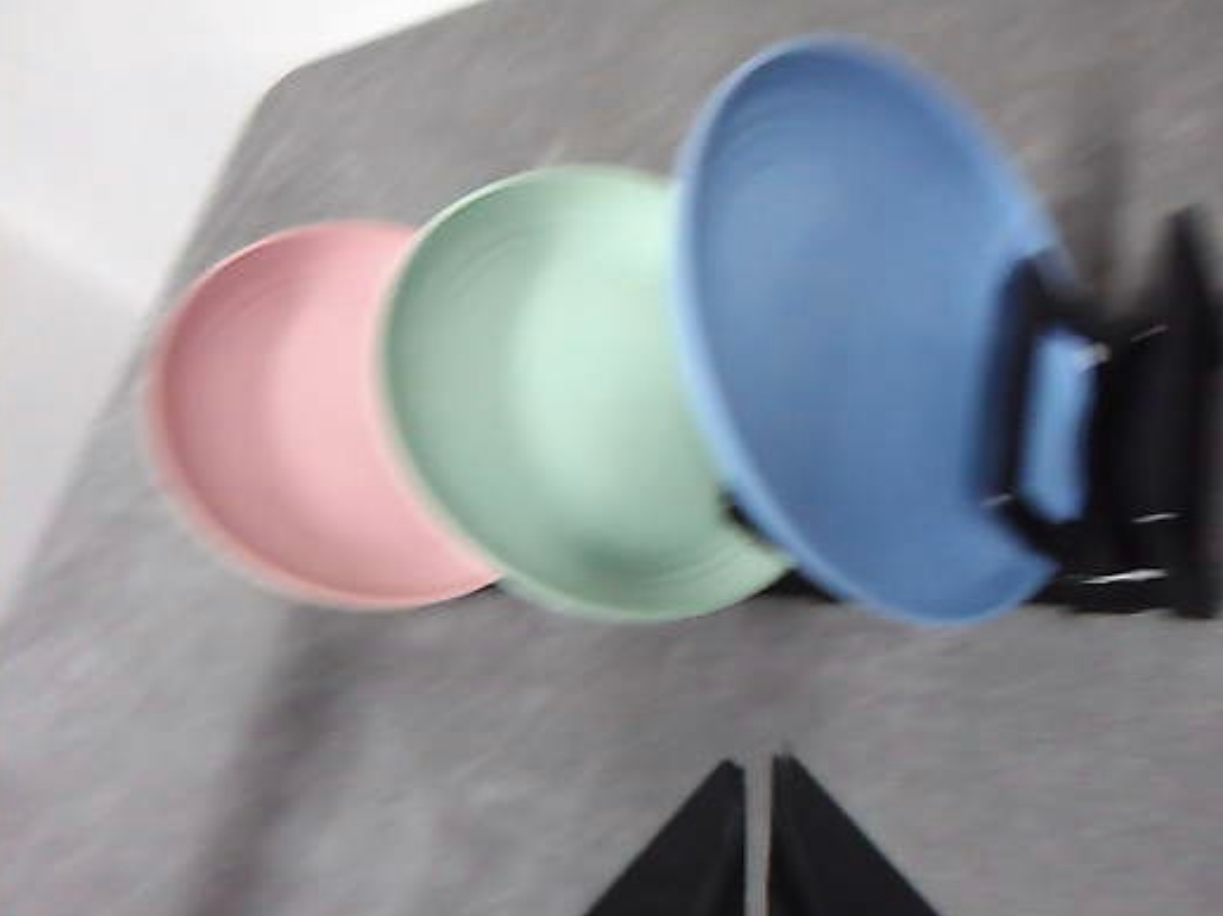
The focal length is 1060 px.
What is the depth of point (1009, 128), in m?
0.519
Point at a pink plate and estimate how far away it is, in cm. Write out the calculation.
Location: (265, 414)
Endpoints: (257, 243), (344, 603)
Size in pixels = √((344 - 257)² + (603 - 243)²) = 370 px
Actual size ≈ 17.5 cm
Distance = focal length · actual size / size in pixels = 1060 · 17.5 / 370 = 50.1 cm
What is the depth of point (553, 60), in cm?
76.7
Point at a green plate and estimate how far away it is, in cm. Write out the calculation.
Location: (537, 407)
Endpoints: (493, 186), (627, 619)
Size in pixels = √((627 - 493)² + (619 - 186)²) = 453 px
Actual size ≈ 18.7 cm
Distance = focal length · actual size / size in pixels = 1060 · 18.7 / 453 = 43.8 cm
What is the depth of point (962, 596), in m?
0.363
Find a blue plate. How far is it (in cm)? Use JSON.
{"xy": [858, 225], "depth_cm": 37.4}
